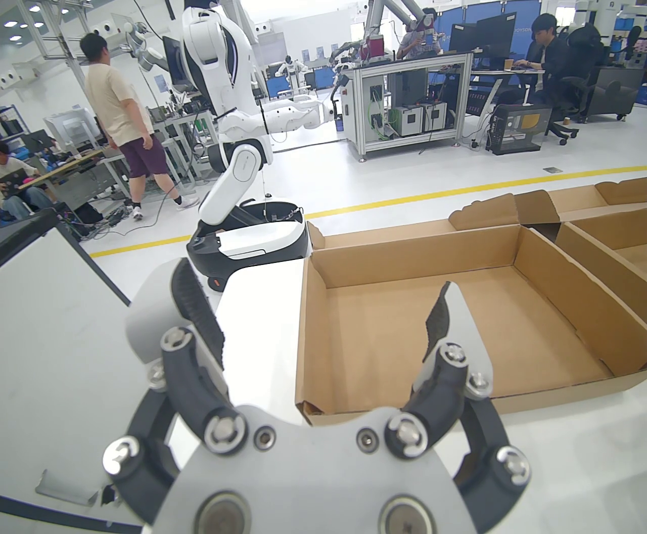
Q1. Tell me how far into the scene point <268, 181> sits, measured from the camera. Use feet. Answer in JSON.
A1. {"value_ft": 9.4}

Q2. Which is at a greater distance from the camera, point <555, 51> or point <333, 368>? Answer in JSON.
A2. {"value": "point <555, 51>"}

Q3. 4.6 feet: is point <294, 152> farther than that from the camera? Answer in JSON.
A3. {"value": true}

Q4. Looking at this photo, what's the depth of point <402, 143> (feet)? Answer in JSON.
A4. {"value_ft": 9.1}

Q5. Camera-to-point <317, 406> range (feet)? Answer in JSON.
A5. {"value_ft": 0.7}

